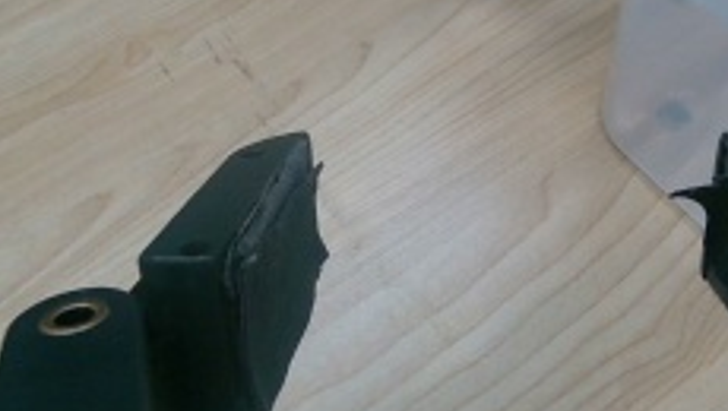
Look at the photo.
In the real scene, the spot at [447, 181] and the spot at [352, 257] are separated by 44 millimeters, point to point.
The spot at [602, 181] has a depth from the camera of 241 millimeters.
Looking through the camera, the spot at [352, 257] is about 243 millimeters away.
Of the spot at [295, 58] and the spot at [381, 295], the camera is closer to the spot at [381, 295].
The camera sees the spot at [134, 42] at a depth of 308 millimeters.
Seen from the camera, the spot at [508, 248] lies at a depth of 235 millimeters.
The spot at [447, 181] has a depth from the camera of 252 millimeters.
